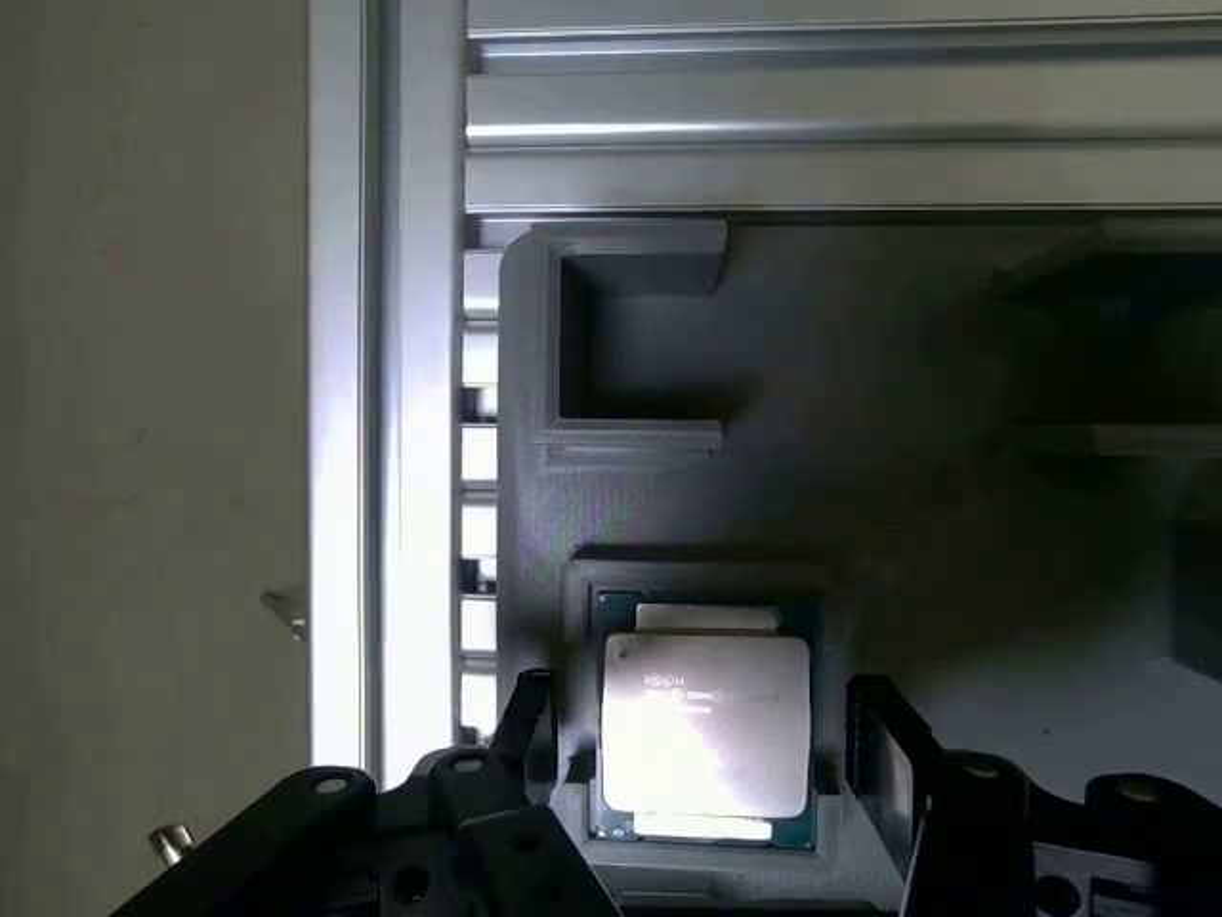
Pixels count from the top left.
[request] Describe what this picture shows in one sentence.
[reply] A black two-fingered gripper is positioned around a computer processor resting in a dark holder, beside silver metal rails.
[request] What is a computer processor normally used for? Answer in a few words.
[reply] Running a computer's instructions
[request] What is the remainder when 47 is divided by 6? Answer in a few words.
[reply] Five
[request] Need depth of the cpu located at (701, 736) from the camera. Use a full sentence.
[reply] The distance from the camera to the cpu located at (701, 736) is 148 millimeters.
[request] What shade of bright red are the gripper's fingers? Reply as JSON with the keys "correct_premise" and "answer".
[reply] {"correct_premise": false, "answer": "The gripper's fingers are black, not red."}
[request] open gripper how much for the cpu located at (701, 736)? Use a full sentence.
[reply] The width of the cpu located at (701, 736) is 42 millimeters.
